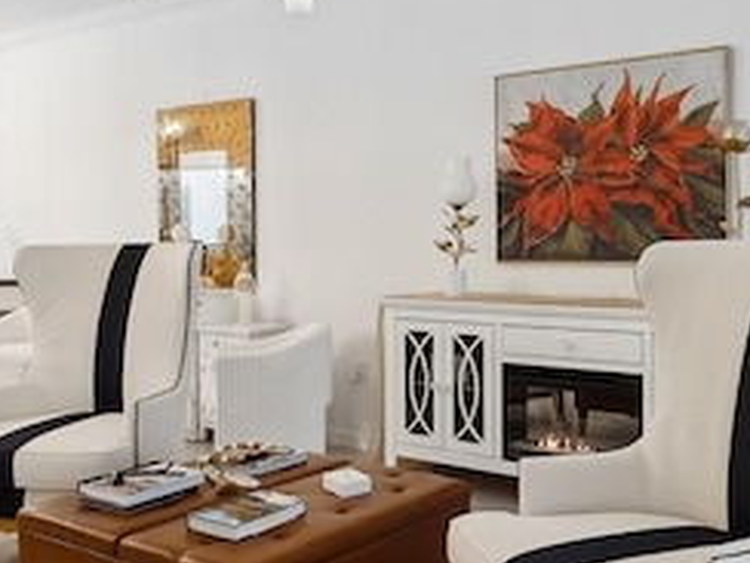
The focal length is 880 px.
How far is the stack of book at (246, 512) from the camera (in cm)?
203.8
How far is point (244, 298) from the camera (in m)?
4.848
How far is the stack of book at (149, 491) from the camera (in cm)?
223.6
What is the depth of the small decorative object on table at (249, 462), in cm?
253.9
